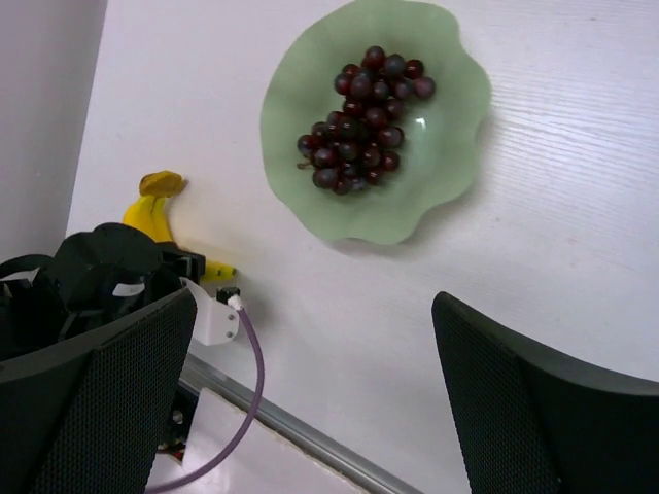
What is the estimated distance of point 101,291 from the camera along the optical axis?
1.040ft

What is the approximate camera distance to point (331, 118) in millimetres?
390

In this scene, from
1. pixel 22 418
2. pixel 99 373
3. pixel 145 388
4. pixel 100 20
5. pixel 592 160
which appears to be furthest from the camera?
pixel 100 20

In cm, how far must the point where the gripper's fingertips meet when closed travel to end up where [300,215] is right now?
26.3

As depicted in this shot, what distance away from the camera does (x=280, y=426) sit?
1.655 feet

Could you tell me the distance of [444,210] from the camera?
0.40 m

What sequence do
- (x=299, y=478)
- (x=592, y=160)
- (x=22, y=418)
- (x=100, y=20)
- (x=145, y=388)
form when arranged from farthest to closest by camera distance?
(x=100, y=20) → (x=299, y=478) → (x=592, y=160) → (x=145, y=388) → (x=22, y=418)

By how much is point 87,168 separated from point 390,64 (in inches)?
20.81

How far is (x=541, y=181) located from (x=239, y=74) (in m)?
0.37

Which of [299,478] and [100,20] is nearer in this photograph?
[299,478]

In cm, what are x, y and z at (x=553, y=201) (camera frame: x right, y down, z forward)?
(20.2, -4.7, 36.2)

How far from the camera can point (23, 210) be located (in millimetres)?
671

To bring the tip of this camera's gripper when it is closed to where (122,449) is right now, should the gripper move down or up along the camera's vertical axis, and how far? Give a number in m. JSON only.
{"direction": "down", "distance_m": 0.031}

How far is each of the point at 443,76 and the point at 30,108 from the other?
636mm

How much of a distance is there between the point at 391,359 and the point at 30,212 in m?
0.66

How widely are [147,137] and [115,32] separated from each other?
17.5 centimetres

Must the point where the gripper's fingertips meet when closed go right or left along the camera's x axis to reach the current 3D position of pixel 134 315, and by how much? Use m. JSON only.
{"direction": "left", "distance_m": 0.048}

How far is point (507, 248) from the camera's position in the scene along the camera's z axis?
1.249ft

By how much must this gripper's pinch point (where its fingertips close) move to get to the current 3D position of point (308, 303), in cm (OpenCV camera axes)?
(-1.9, 4.2, 32.7)

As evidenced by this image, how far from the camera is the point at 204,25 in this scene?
526 millimetres

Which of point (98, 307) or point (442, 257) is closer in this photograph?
point (98, 307)

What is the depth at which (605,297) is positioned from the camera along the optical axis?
13.69 inches

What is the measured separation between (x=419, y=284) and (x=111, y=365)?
35.6 centimetres

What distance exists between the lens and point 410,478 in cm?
43.2

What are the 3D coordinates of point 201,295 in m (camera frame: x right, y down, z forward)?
(-0.130, 0.043, 0.407)

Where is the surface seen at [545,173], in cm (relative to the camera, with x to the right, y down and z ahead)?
(19.6, -7.3, 36.4)

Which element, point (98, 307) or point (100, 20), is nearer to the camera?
point (98, 307)
